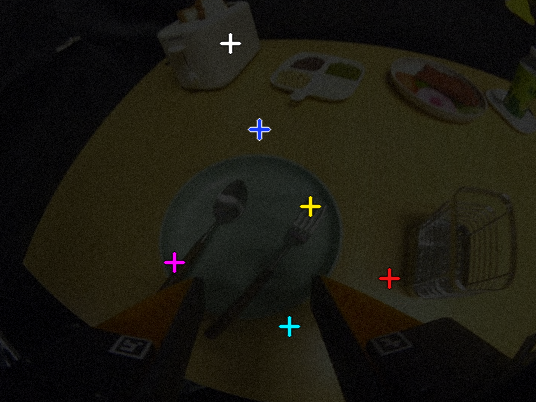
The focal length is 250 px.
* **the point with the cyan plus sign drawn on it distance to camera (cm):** 22.7
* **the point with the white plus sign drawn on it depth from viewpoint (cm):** 39.1
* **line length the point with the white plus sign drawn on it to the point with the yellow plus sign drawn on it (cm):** 39.4
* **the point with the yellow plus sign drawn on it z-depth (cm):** 28.6
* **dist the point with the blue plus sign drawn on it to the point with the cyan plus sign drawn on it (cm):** 31.7
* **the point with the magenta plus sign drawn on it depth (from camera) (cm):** 25.6
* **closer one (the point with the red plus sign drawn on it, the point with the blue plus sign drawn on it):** point with the red plus sign drawn on it
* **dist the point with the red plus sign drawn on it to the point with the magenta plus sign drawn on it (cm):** 23.9
